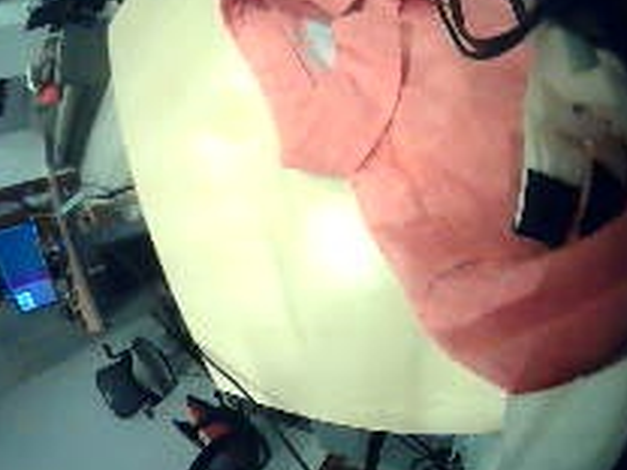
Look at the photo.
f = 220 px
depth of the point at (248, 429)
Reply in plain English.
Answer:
Around 921 mm.
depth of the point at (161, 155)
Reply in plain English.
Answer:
Around 232 mm.
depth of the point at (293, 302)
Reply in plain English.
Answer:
Around 198 mm.
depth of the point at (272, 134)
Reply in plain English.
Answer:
Around 167 mm.
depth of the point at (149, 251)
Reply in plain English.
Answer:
Around 1599 mm.
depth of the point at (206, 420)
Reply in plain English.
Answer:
Around 821 mm.
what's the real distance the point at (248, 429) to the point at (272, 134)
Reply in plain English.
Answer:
I'd say 1393 mm.
